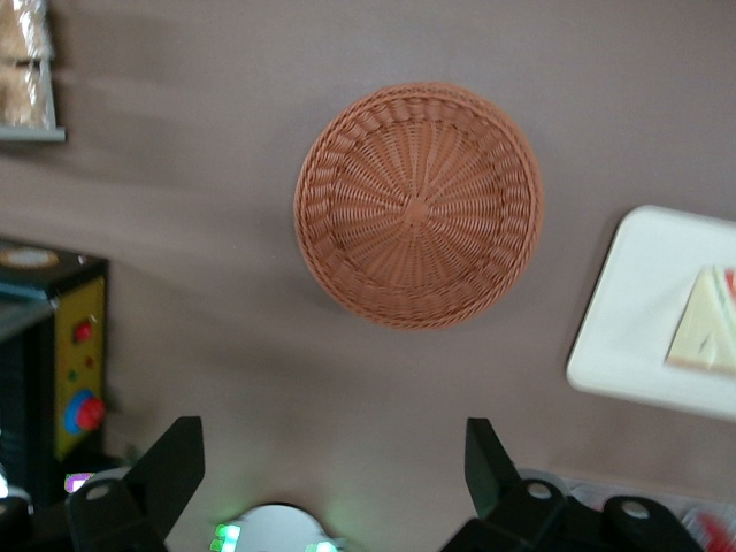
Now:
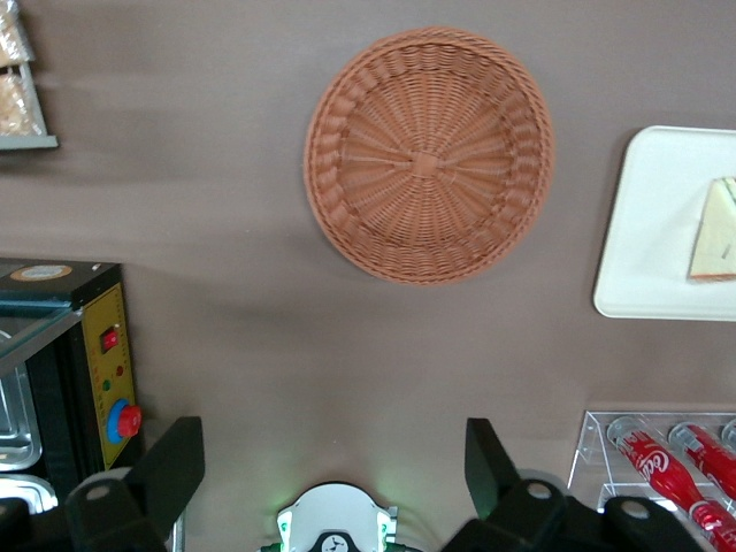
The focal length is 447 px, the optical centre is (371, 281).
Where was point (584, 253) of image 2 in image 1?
[564, 320]
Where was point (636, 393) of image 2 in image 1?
[599, 467]
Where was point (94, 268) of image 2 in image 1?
[81, 261]
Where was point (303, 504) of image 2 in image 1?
[250, 521]
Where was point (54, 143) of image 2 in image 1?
[62, 136]
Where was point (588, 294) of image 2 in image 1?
[562, 362]
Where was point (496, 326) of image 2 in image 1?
[466, 377]
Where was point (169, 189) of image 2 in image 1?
[165, 195]
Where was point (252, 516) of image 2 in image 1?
[199, 524]
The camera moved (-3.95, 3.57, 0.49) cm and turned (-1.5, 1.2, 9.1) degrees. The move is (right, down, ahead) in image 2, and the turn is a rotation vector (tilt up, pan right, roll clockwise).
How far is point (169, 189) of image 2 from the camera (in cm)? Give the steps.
Match in image 1: (165, 195)
Lens distortion: small
With the camera's turn undone = (165, 195) rotated by (1.5, -1.2, -9.1) degrees = (140, 217)
Parallax in x = 140 - 169 = -29 px
Pixels from centre = 140 - 371 = -231 px
Depth = (focal length * move right - pixels from centre * move ahead) / parallax = (447 * (-3.95) - (-231) * 0.49) / (-29) = (-1765.65 - (-113.19)) / (-29) = -1652.46 / (-29) = 57.0 cm
